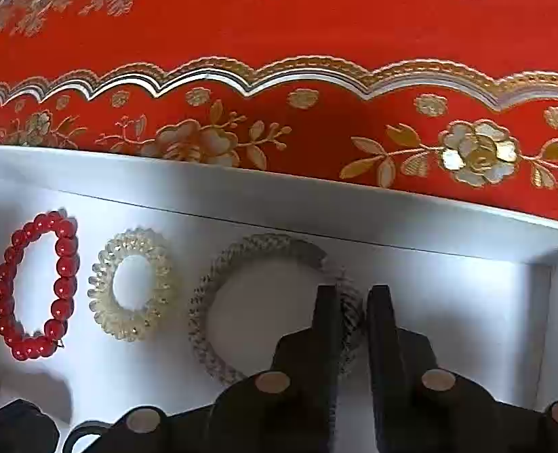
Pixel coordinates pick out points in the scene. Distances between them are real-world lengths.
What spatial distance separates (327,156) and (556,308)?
97 millimetres

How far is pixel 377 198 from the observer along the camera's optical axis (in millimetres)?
109

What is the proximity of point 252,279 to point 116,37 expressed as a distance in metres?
0.18

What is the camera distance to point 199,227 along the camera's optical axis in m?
0.16

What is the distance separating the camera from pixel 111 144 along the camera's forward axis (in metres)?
0.19

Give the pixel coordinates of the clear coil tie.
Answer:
(131, 284)

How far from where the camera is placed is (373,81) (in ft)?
0.52

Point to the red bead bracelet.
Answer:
(37, 286)

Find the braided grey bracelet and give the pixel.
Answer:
(232,289)

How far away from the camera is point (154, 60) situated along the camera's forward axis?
20.3cm

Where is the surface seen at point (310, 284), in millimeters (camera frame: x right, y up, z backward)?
(10, -19, -138)

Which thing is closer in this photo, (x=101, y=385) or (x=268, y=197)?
(x=268, y=197)

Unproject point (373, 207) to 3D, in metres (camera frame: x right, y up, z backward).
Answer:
(0.026, 0.005, -0.114)

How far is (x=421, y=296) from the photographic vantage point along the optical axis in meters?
0.13

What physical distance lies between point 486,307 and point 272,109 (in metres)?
0.11

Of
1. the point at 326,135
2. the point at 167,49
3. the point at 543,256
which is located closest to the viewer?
the point at 543,256

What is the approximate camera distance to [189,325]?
0.15 metres

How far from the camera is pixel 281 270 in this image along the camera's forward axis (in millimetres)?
142

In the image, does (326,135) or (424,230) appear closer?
(424,230)

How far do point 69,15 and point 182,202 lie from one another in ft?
0.71
